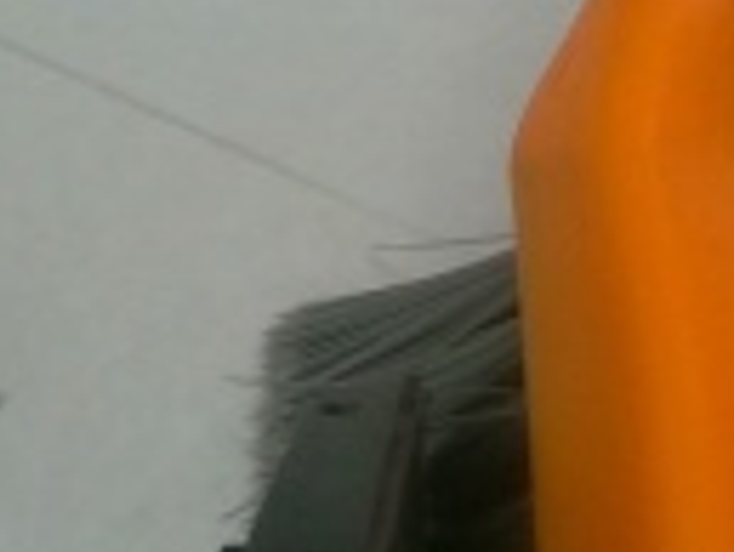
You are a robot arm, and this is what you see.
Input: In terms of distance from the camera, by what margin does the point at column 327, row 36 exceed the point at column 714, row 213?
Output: 95 mm
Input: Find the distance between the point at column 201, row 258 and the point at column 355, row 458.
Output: 88 mm
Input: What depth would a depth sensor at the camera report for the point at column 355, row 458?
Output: 89 mm
